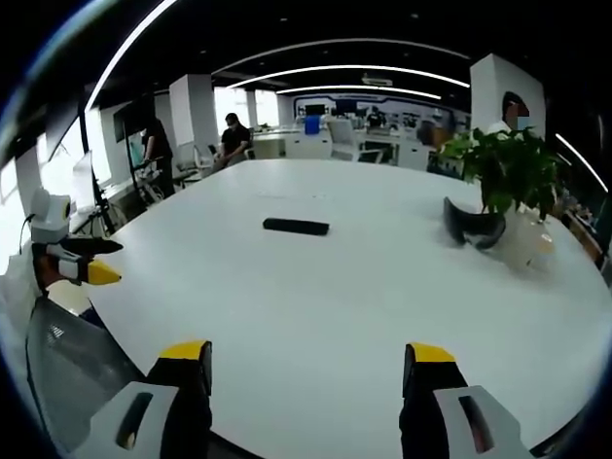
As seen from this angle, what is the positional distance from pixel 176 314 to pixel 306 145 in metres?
2.548

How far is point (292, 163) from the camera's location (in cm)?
106.2

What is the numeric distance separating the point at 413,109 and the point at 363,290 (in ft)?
18.325

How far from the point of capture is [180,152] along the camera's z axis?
2.544m

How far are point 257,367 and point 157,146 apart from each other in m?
2.421

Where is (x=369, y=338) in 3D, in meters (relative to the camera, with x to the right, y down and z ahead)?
(0.079, 0.134, 0.220)

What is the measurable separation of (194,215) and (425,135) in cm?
289.0

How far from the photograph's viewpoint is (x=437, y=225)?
45.1cm

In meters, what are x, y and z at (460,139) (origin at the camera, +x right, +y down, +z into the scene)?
(0.427, -0.263, 0.413)

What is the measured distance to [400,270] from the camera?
32.2 centimetres

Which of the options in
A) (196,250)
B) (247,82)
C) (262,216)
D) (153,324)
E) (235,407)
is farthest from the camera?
(247,82)

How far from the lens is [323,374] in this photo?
18.4 cm

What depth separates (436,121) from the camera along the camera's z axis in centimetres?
388.5

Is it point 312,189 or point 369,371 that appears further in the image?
point 312,189

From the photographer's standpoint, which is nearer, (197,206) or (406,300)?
(406,300)

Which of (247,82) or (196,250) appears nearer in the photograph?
(196,250)

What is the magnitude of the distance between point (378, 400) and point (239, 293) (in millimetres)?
246

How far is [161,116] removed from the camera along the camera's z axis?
8.681 feet

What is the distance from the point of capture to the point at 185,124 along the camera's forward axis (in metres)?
2.793

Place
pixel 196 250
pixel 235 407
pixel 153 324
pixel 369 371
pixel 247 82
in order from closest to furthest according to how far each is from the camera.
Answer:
1. pixel 235 407
2. pixel 369 371
3. pixel 153 324
4. pixel 196 250
5. pixel 247 82

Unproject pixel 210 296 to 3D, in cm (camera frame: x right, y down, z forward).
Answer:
(-15.4, 10.5, 29.2)

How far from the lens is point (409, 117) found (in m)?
4.160

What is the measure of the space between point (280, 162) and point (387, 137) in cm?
186.0
